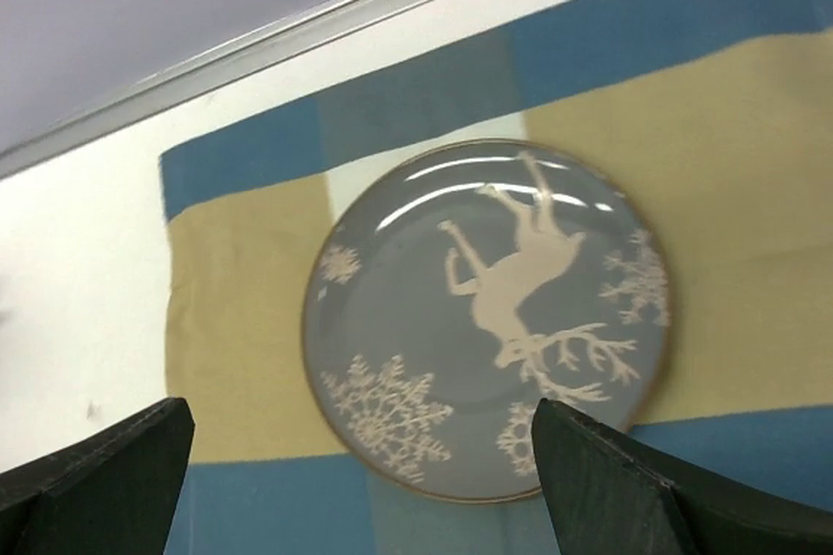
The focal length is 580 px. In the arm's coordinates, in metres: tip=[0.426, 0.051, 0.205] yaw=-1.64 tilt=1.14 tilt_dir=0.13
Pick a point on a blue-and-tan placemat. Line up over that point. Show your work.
Blue-and-tan placemat: pixel (247, 524)
Spot straight below the gripper: (504, 443)
Error right in the picture: about -0.173 m
Error up in the picture: about -0.048 m
Picture right, in the arm's axes = (cos(yaw), sin(yaw)) = (cos(-1.64), sin(-1.64)) = (-0.069, -0.998)
Picture up, in the arm's axes = (-sin(yaw), cos(yaw)) = (0.998, -0.069)
Move = error right * picture right + error up * picture up = -0.173 * (-0.069, -0.998) + (-0.048) * (0.998, -0.069) = (-0.036, 0.176) m
Target = tip + move = (0.426, 0.051) + (-0.036, 0.176) = (0.390, 0.227) m
Length of the move = sqrt((-0.036)^2 + 0.176^2) = 0.180 m
Already lined up (within 0.02 m)? 0.180 >= 0.02, so no
